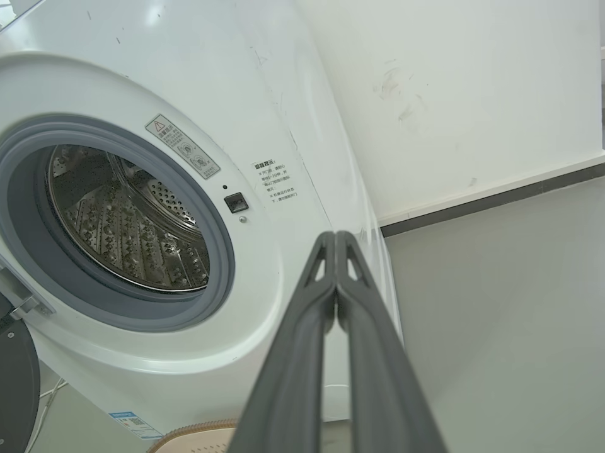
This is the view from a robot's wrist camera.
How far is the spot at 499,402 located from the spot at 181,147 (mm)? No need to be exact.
about 617 mm
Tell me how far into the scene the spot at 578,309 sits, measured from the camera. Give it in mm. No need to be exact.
about 556 mm
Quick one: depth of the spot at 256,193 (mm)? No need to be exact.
about 347 mm
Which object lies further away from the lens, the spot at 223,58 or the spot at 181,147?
the spot at 181,147
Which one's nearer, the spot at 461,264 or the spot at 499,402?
the spot at 499,402
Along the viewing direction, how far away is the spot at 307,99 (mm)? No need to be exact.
about 436 mm
